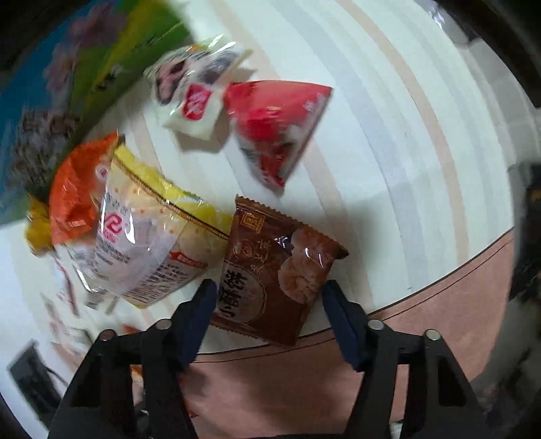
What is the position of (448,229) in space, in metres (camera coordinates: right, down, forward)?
(0.119, 0.000, 0.100)

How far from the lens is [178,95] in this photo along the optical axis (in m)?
0.09

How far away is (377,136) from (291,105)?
5.2 centimetres

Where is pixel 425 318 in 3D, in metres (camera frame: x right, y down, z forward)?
(0.117, 0.068, 0.113)

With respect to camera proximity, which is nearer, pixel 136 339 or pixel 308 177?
pixel 136 339

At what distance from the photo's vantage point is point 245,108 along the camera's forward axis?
91mm

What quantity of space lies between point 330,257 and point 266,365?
109 millimetres

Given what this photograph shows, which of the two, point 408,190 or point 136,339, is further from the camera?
point 408,190

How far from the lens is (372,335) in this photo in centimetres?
6.7

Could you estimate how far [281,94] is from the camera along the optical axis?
0.09m

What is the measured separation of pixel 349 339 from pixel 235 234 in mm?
73

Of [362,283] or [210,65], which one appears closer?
[210,65]

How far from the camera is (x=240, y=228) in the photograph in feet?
0.34

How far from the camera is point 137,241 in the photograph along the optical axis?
112 millimetres

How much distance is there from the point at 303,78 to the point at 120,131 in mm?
133

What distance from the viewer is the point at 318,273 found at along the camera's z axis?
4.12 inches

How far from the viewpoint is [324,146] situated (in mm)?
104
